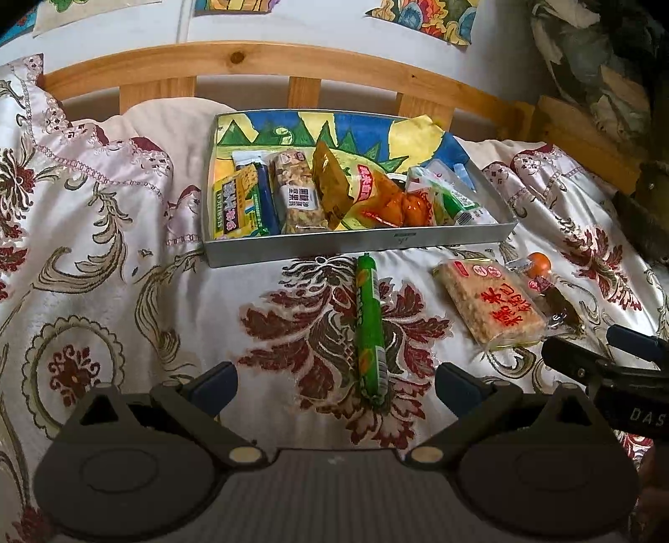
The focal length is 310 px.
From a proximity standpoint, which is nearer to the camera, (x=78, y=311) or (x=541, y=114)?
(x=78, y=311)

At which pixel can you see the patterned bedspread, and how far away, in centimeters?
(104, 250), 17.8 centimeters

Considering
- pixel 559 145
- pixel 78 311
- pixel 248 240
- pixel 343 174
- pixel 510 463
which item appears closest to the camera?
pixel 510 463

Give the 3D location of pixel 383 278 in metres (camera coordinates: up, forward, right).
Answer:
(0.010, 0.275, 0.041)

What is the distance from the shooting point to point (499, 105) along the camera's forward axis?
49.6cm

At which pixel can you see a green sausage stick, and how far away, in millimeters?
(368,326), 218 millimeters

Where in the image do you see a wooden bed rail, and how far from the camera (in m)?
(267, 62), 0.350 m

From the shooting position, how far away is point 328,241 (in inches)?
10.74

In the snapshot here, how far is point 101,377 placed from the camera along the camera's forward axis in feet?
0.434

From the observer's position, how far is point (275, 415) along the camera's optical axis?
0.532 feet

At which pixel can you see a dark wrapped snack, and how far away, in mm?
(558, 306), 239 mm

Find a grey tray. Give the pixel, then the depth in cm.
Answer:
(360, 246), 28.8 cm

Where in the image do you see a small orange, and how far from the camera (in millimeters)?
[538,264], 294 millimeters

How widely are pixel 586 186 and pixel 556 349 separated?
0.428 metres

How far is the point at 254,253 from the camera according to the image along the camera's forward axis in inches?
10.16

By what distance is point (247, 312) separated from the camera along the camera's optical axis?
8.63 inches

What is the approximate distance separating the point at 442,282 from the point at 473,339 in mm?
66

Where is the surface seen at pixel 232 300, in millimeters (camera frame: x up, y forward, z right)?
(-8, 226, -80)

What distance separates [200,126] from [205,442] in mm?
405

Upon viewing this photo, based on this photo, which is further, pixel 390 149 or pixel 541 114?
pixel 541 114

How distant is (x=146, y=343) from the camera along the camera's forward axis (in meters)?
0.165

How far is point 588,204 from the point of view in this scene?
34.0 centimetres

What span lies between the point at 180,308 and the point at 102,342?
0.073m
